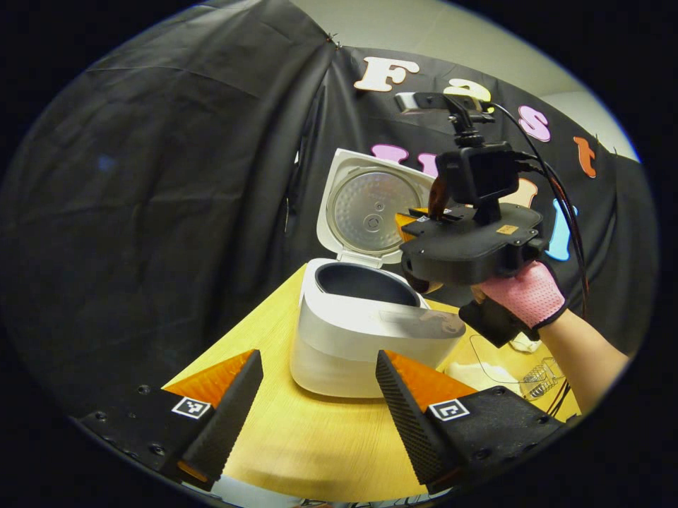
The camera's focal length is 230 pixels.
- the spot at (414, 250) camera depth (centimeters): 15.2
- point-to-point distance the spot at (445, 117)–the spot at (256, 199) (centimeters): 86.2
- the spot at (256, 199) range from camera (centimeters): 71.3
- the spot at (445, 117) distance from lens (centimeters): 71.0
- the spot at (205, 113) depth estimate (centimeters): 38.2
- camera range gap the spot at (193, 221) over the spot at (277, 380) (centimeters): 20.5
